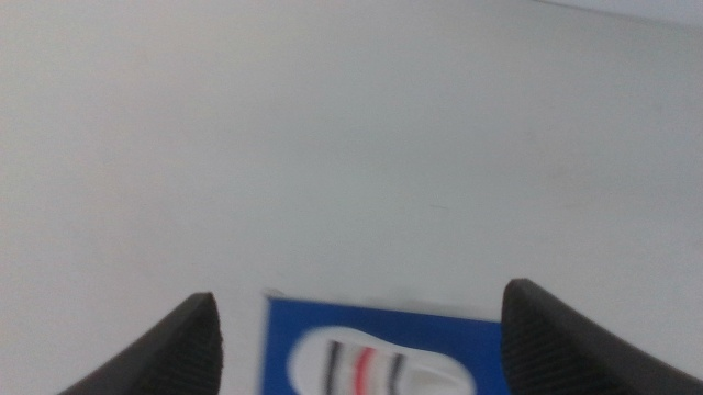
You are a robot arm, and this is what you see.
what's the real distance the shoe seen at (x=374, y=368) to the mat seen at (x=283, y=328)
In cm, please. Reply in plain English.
Going straight from the shoe seen at (x=374, y=368) to the mat seen at (x=283, y=328) covers 8 centimeters.

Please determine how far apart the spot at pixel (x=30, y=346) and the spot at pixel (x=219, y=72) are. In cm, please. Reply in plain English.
As the crow flies, the spot at pixel (x=30, y=346) to the spot at pixel (x=219, y=72) is 25 centimeters.

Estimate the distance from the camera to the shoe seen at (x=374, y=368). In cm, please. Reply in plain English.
The z-distance from the camera to the shoe seen at (x=374, y=368) is 38 centimeters.

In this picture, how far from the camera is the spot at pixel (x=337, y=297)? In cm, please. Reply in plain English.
From the look of it, the spot at pixel (x=337, y=297) is 40 centimeters from the camera.

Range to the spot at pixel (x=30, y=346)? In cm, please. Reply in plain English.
The camera is separated from the spot at pixel (x=30, y=346) by 35 centimeters.

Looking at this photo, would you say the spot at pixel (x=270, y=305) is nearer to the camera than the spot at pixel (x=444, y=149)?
Yep

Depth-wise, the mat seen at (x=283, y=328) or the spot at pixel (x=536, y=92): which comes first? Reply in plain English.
Weighing the mat seen at (x=283, y=328) against the spot at pixel (x=536, y=92) for camera distance, the nearer is the mat seen at (x=283, y=328).

